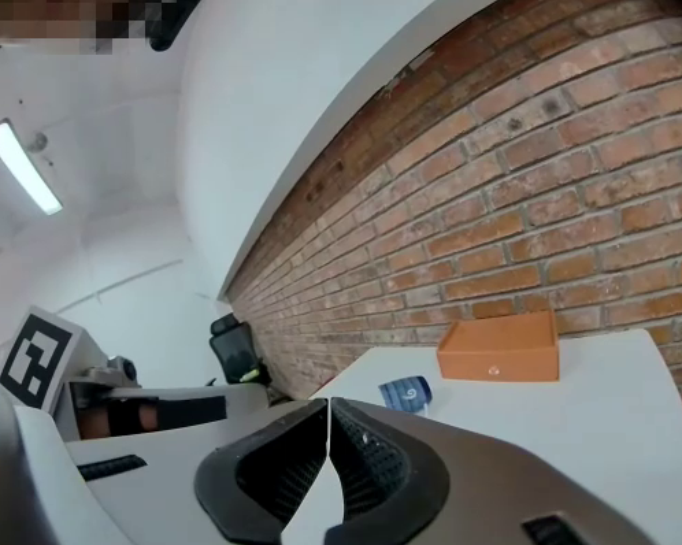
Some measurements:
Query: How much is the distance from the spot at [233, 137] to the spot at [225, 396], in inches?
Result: Approximately 40.6 in
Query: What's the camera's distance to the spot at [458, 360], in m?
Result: Approximately 0.374 m
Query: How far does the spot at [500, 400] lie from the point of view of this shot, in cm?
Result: Approximately 27.1 cm
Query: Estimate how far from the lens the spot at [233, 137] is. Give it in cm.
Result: Approximately 77.4 cm
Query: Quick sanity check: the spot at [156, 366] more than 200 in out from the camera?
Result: No
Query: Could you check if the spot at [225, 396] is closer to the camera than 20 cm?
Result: Yes
